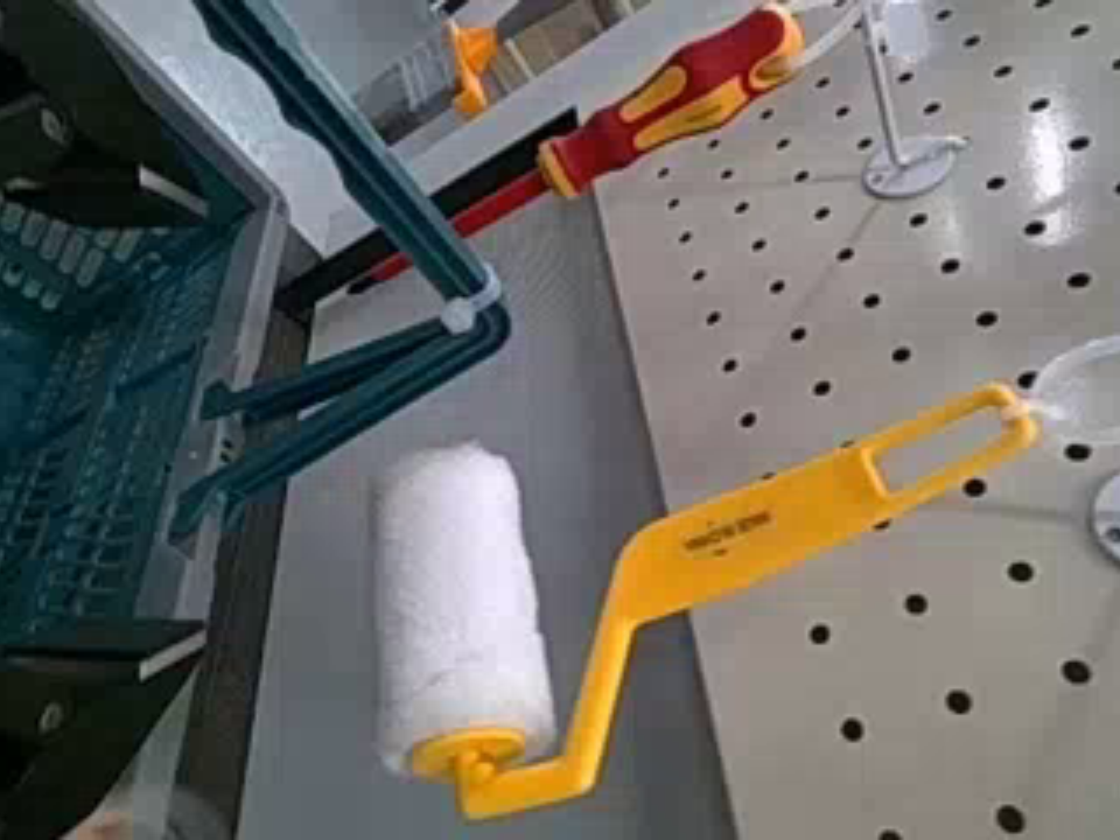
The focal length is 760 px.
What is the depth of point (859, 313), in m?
0.286
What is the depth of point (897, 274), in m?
0.286
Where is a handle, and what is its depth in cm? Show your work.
Position in the image: (733, 64)
Endpoints: (658, 76), (689, 135)
Span in pixels = √((689 − 658)² + (135 − 76)²) = 67 px
Physical span ≈ 2.5 cm
Distance from the camera = focal length × physical span ÷ span in pixels = 760 × 2.5 ÷ 67 = 28.4 cm
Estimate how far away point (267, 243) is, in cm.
31.7
